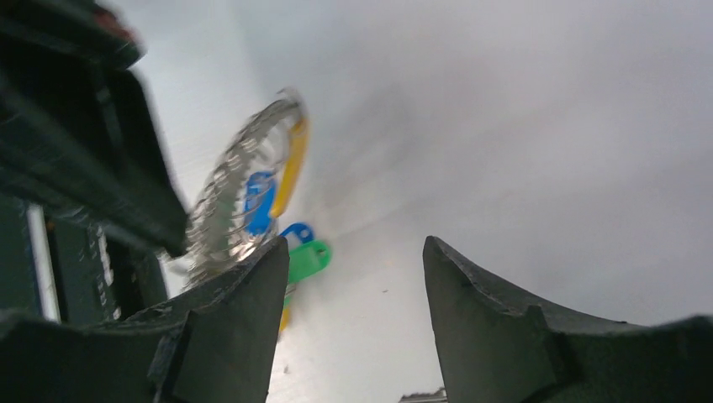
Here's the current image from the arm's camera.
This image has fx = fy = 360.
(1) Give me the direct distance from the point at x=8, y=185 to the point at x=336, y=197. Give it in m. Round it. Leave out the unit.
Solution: 0.18
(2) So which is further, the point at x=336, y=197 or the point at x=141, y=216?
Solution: point at x=336, y=197
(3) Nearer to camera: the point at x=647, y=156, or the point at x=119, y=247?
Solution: point at x=647, y=156
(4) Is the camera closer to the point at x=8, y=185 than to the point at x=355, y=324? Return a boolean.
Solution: True
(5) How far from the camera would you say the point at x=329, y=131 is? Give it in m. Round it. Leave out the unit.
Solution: 0.28
